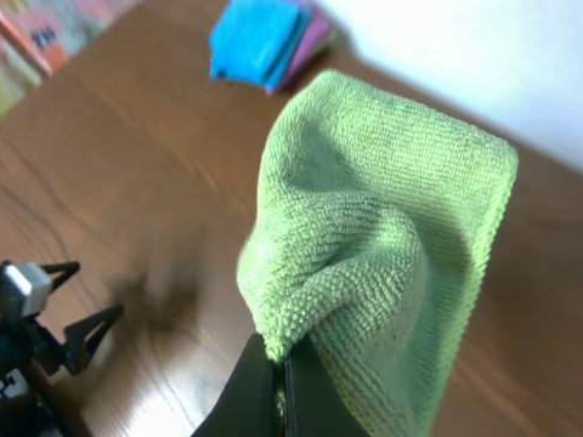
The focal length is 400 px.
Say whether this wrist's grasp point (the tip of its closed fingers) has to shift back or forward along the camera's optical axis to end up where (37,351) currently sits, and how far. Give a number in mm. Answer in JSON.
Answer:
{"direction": "forward", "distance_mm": 311}

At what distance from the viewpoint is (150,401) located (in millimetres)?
527

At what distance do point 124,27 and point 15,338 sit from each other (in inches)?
28.00

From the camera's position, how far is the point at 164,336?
1.837 feet

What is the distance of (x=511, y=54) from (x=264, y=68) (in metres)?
0.35

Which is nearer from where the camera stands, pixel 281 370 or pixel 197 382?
pixel 281 370

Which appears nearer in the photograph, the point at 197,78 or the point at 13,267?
the point at 13,267

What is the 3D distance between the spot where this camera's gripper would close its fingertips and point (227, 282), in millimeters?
497

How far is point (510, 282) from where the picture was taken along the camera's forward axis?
1.733 feet

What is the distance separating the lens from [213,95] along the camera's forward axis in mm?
730

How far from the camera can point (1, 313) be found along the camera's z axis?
1.272 feet

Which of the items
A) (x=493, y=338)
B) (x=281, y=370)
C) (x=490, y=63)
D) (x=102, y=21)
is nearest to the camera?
(x=281, y=370)

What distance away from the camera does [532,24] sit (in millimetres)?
492

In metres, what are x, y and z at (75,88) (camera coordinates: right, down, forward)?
(-0.447, -0.271, 0.791)

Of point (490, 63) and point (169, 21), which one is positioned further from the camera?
point (169, 21)

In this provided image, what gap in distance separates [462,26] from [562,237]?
0.32 m

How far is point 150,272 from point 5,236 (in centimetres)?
29.9

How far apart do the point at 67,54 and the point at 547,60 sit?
3.625 ft

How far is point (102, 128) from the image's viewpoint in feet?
2.42

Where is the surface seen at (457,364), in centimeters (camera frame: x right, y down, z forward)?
(20.5, 18.2, 49.8)

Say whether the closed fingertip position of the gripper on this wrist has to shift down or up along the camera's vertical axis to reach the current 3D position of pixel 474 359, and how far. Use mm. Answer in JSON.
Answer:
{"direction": "down", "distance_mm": 141}

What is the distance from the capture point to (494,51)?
0.55 meters

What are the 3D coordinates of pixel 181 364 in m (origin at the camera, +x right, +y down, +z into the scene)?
(-0.153, 0.204, 0.541)

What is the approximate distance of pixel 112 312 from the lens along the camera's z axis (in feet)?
1.50

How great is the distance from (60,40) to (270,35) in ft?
2.35

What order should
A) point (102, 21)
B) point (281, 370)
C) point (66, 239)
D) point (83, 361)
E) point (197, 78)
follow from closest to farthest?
1. point (281, 370)
2. point (83, 361)
3. point (66, 239)
4. point (197, 78)
5. point (102, 21)

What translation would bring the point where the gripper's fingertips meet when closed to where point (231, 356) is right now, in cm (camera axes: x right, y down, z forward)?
(-7.8, 15.4, 44.2)
